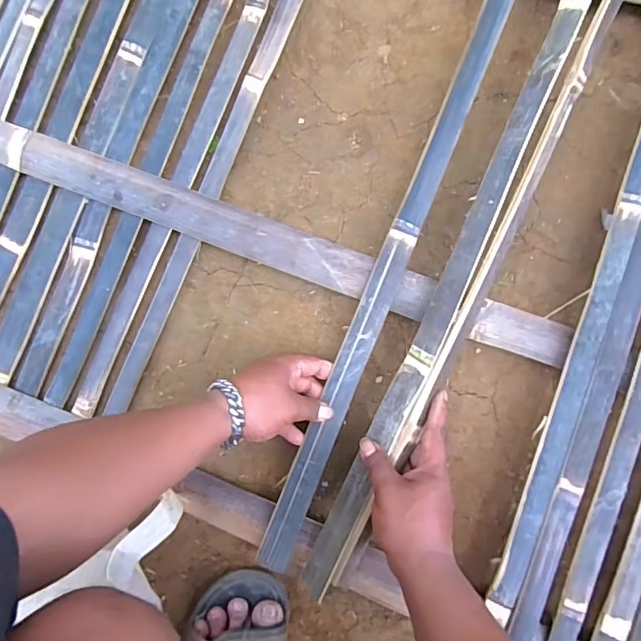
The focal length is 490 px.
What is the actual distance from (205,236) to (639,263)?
1.471 feet

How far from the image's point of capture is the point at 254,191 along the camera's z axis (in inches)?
22.17

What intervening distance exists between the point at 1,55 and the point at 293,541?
0.654 m

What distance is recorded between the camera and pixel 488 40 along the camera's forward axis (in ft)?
1.723

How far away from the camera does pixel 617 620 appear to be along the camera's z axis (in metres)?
0.499

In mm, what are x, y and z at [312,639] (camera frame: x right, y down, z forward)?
(-12, 342, 548)

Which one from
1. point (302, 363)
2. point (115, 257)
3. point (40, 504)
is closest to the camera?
point (40, 504)

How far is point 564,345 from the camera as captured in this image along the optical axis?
0.524m

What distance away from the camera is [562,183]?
1.836 ft

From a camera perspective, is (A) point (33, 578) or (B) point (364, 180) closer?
(A) point (33, 578)

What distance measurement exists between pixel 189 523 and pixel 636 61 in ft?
2.375

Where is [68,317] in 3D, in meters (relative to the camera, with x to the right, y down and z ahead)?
(-0.293, -0.005, 0.548)

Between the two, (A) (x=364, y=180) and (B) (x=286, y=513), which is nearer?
(B) (x=286, y=513)

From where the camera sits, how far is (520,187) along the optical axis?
512mm

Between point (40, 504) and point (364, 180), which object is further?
point (364, 180)

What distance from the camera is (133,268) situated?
1.802 ft

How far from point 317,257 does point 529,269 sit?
0.235m

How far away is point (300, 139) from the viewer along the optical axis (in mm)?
569

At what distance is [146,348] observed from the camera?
1.785ft

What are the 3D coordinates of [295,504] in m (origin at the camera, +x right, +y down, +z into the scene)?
(-0.028, 0.186, 0.509)

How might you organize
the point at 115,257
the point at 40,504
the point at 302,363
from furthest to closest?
the point at 115,257 → the point at 302,363 → the point at 40,504

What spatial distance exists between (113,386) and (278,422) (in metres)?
0.221

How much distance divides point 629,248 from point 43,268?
631 millimetres
